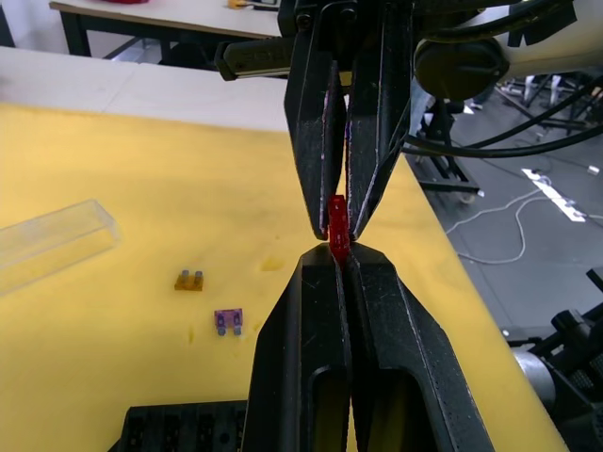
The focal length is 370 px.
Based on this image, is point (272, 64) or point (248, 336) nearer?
point (272, 64)

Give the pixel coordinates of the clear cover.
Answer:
(52, 240)

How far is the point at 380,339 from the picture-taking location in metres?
0.060

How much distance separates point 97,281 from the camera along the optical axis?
270 millimetres

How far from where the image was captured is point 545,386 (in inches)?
14.40

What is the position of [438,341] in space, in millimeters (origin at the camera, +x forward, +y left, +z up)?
(63, -24, -21)

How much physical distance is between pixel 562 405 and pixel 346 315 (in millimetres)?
409

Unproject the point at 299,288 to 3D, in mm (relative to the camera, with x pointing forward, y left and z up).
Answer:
(70, 0, -13)

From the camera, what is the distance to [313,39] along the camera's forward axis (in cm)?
10.6

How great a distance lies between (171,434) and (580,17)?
306mm

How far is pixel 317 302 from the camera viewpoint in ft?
0.218

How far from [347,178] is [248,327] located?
0.624 ft

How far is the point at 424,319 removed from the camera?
66 mm

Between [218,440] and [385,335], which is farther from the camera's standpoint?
[218,440]

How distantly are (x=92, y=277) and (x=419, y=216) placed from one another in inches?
11.81

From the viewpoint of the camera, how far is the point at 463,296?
301 mm

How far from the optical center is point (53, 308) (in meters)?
0.249

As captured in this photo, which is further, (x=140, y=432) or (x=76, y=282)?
(x=76, y=282)
